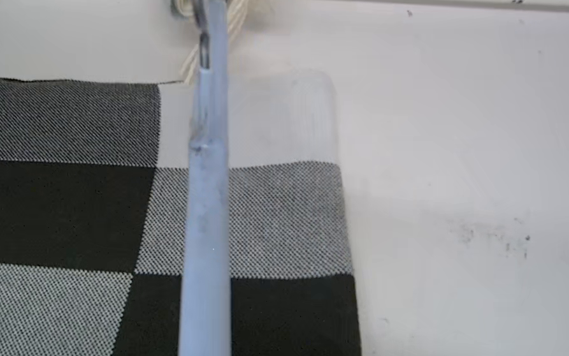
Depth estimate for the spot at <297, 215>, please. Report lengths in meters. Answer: 0.27 metres
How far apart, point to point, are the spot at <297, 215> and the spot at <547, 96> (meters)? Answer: 0.23 metres
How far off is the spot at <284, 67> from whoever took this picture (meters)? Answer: 0.36 metres
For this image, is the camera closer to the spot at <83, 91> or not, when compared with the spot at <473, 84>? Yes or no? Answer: yes
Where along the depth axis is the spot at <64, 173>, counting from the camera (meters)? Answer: 0.26 metres
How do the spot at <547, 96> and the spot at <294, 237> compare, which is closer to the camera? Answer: the spot at <294, 237>
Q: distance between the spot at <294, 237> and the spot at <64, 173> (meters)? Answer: 0.16 metres
